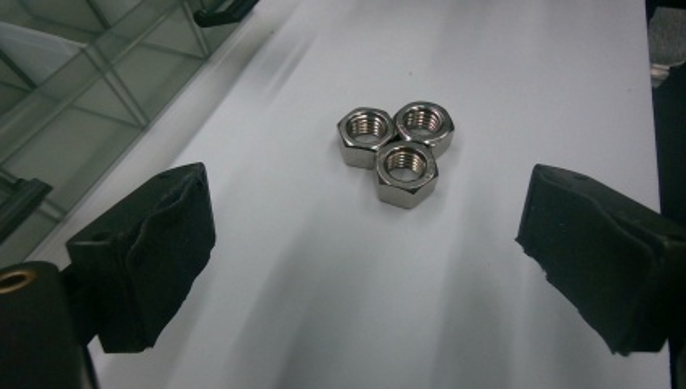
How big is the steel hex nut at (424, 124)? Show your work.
True span ~ 2.2 cm
Opposite edges: (400, 110), (451, 139)
Span in the image = sqrt((451 - 400)**2 + (139 - 110)**2) = 59 px
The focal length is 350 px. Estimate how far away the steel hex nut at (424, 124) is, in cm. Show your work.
Distance from the camera = focal length * true span / span in the image = 350 * 2.2 / 59 = 13.1 cm
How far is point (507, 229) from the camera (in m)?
0.120
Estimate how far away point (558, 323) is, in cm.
10.3
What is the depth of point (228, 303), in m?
0.112
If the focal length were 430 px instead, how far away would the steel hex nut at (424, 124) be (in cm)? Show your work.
Distance from the camera = focal length * true span / span in the image = 430 * 2.2 / 59 = 16.0 cm
